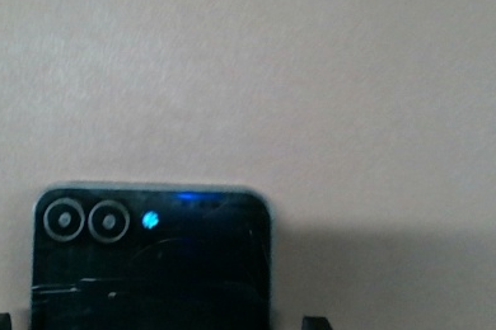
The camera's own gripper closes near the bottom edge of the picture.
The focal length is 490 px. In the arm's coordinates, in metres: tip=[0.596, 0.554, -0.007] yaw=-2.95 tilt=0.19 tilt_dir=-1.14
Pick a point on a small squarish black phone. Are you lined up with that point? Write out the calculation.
Small squarish black phone: pixel (149, 320)
Going straight down, the gripper lands at: (161, 329)
Error right in the picture ≈ -0.003 m
Error up in the picture ≈ 0.007 m
Picture right, in the arm's axes = (cos(yaw), sin(yaw)) = (cos(-2.95), sin(-2.95)) = (-0.982, -0.190)
Picture up, in the arm's axes = (-sin(yaw), cos(yaw)) = (0.190, -0.982)
Move = error right × picture right + error up × picture up = -0.003 × (-0.982, -0.190) + 0.007 × (0.190, -0.982) = (0.004, -0.006) m
Goal = tip + move = (0.596, 0.554) + (0.004, -0.006) = (0.600, 0.548) m
Distance to move = √(0.004² + (-0.006)²) = 0.007 m
Lined up (within 0.02 m)? 0.007 < 0.02, so yes
